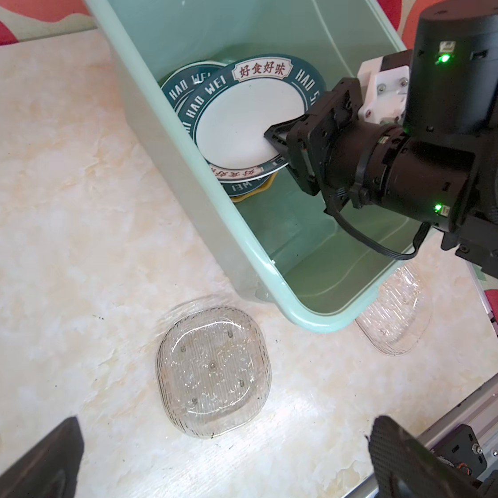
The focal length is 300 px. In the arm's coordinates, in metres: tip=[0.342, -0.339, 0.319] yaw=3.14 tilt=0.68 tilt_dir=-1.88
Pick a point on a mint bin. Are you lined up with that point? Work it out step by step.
Mint bin: pixel (315, 324)
Going straight down, the gripper lands at: (169, 346)
Offset right in the picture ≈ 0.101 m
Offset up in the picture ≈ 0.027 m
Picture right, in the arm's axes = (cos(yaw), sin(yaw)) = (cos(3.14), sin(3.14)) = (-1.000, 0.002)
Picture up, in the arm's axes = (-sin(yaw), cos(yaw)) = (-0.002, -1.000)
Move = offset right × picture right + offset up × picture up = 0.101 × (-1.000, 0.002) + 0.027 × (-0.002, -1.000) = (-0.101, -0.027) m
New position = tip + move = (0.342, -0.339) + (-0.101, -0.027) = (0.241, -0.366) m
Length of the move = √((-0.101)² + (-0.027)²) = 0.105 m
Lined up (within 0.02 m)? 0.105 ≥ 0.02, so no
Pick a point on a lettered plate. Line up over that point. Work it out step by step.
Lettered plate: pixel (241, 133)
Going straight down, the gripper lands at: (169, 346)
Offset right in the picture ≈ 0.074 m
Offset up in the picture ≈ 0.235 m
Picture right, in the arm's axes = (cos(yaw), sin(yaw)) = (cos(3.14), sin(3.14)) = (-1.000, 0.002)
Picture up, in the arm's axes = (-sin(yaw), cos(yaw)) = (-0.002, -1.000)
Move = offset right × picture right + offset up × picture up = 0.074 × (-1.000, 0.002) + 0.235 × (-0.002, -1.000) = (-0.074, -0.235) m
New position = tip + move = (0.342, -0.339) + (-0.074, -0.235) = (0.268, -0.574) m
Length of the move = √((-0.074)² + (-0.235)²) = 0.246 m
Lined up to begin with (within 0.02 m)? 0.246 ≥ 0.02, so no
